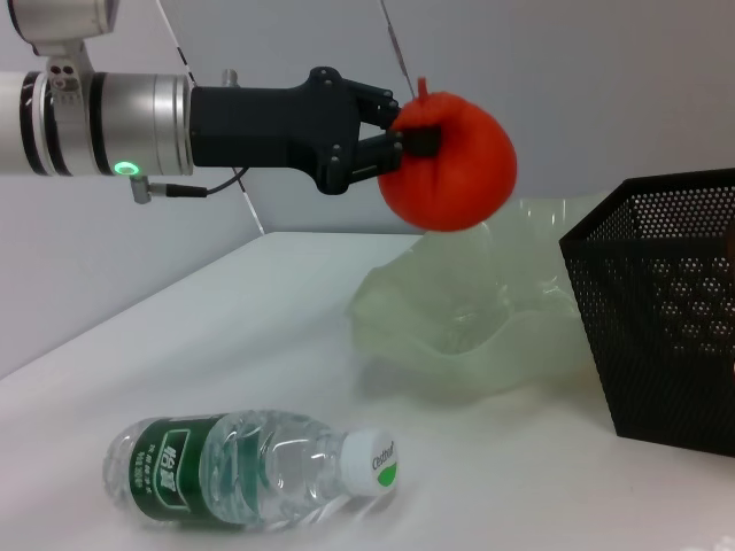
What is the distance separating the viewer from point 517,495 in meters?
0.338

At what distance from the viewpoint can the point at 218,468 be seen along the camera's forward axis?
14.37 inches

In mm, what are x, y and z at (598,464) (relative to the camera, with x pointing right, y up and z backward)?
(107, -90, -337)

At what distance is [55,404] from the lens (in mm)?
677

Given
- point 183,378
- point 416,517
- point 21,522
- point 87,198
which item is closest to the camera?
point 416,517

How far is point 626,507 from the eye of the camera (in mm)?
307

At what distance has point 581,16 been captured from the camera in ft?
1.671

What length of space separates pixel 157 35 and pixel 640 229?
75.4cm

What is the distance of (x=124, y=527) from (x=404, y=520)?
7.67 inches

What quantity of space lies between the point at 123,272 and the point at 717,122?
0.713 m

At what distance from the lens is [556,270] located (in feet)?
1.703

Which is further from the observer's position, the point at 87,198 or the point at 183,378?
the point at 87,198

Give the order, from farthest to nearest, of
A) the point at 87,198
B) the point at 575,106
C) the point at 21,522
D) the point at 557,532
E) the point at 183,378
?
1. the point at 87,198
2. the point at 183,378
3. the point at 575,106
4. the point at 21,522
5. the point at 557,532

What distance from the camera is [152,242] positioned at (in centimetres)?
93.0

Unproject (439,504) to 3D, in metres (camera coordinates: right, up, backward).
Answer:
(0.032, -0.114, -0.351)

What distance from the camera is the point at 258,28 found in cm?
79.2

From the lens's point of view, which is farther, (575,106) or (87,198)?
(87,198)

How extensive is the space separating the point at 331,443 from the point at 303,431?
19 millimetres

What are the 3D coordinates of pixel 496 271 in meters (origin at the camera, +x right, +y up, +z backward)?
(0.094, 0.004, -0.538)

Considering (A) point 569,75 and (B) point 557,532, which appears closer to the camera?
(B) point 557,532

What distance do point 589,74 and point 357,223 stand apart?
0.382m

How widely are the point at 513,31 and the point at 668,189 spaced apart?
26.6cm

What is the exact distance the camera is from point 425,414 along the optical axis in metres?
0.430
